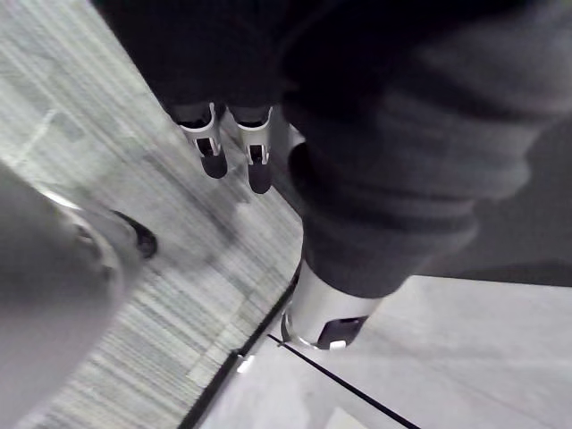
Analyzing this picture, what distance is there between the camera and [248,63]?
2.82 inches

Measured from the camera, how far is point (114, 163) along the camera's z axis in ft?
1.67

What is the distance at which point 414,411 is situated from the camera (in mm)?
299

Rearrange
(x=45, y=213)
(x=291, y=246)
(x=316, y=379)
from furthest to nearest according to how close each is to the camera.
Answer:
(x=291, y=246) → (x=316, y=379) → (x=45, y=213)

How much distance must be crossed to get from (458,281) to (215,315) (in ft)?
1.54

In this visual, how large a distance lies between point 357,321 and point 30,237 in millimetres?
147

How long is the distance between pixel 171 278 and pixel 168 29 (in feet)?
1.81

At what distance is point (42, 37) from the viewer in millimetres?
462

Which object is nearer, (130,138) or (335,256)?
(335,256)

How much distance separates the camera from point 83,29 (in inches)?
19.28

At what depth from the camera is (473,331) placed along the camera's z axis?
1.057 ft

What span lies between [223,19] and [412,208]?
64mm

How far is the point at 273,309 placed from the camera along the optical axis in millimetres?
654

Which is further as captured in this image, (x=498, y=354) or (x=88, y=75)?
(x=88, y=75)

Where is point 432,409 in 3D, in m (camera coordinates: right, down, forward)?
(0.149, 0.198, 0.290)

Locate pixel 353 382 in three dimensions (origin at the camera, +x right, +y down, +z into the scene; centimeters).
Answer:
(8.3, 21.5, 37.1)

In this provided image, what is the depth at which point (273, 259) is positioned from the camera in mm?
657

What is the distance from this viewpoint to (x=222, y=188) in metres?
0.60

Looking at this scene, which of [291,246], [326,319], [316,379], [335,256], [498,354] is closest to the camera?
[335,256]

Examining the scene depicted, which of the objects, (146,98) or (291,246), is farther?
(291,246)

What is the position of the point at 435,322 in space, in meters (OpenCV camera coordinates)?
(0.190, 0.130, 0.362)

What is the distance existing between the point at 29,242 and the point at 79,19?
0.60m

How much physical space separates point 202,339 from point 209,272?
0.466 ft
